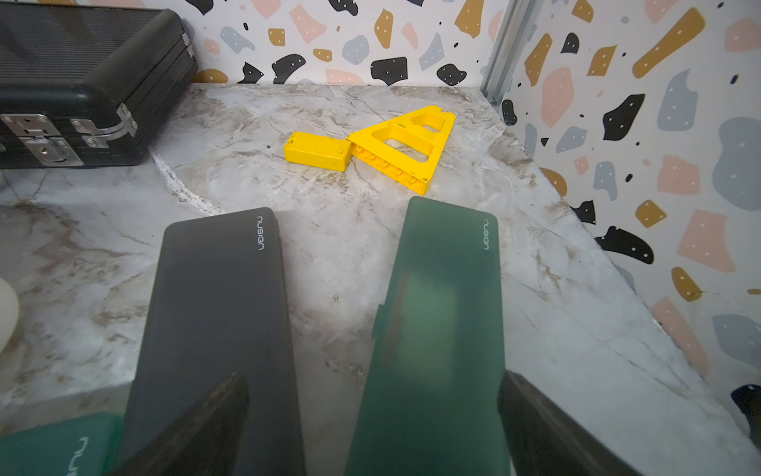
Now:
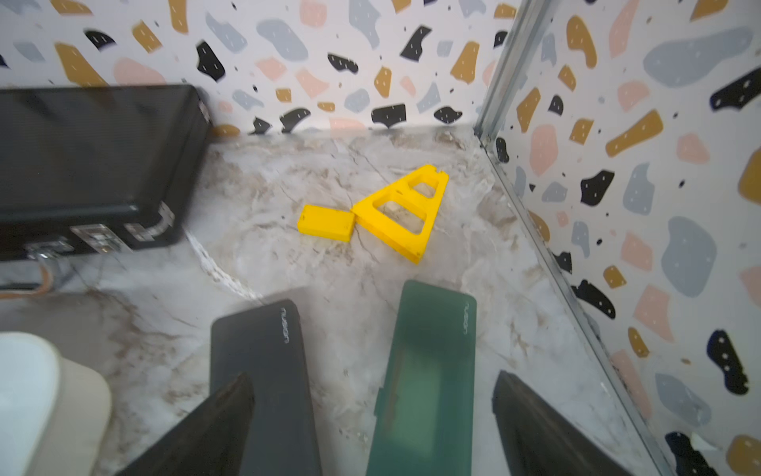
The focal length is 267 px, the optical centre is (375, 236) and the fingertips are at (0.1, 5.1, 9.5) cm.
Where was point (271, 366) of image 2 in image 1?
[238, 275]
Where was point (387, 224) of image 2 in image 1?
[388, 152]
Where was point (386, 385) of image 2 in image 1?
[387, 303]
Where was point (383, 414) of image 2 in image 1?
[383, 336]
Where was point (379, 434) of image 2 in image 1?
[378, 361]
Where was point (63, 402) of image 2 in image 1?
out of view
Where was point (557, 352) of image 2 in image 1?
[595, 286]
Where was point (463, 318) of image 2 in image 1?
[483, 234]
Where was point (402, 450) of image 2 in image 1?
[410, 381]
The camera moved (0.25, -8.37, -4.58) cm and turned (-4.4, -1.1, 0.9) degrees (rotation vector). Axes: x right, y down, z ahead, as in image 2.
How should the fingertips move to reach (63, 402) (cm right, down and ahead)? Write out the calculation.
Same point in image 1: out of view, so can't triangulate
Depth ≈ 15.9 cm
Right of the camera ≈ -18.6 cm
Down from the camera ≈ 9.2 cm
From the fingertips = (right, down, depth) - fingertips = (-18.6, 9.2, 15.9) - (0.1, 5.1, 9.5) = (-18.7, 4.1, 6.4) cm
Between the fingers? no
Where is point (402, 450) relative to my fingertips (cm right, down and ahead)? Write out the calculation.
Same point in image 1: (410, 381)
Lens distortion: small, but non-square pixels can throw off triangulation
Depth ≈ 19.1 cm
Right of the camera ≈ 2.0 cm
Down from the camera ≈ 14.2 cm
From the fingertips = (right, down, depth) - fingertips = (2.0, 14.2, 19.1) - (0.1, 5.1, 9.5) = (1.9, 9.1, 9.6) cm
Between the fingers? no
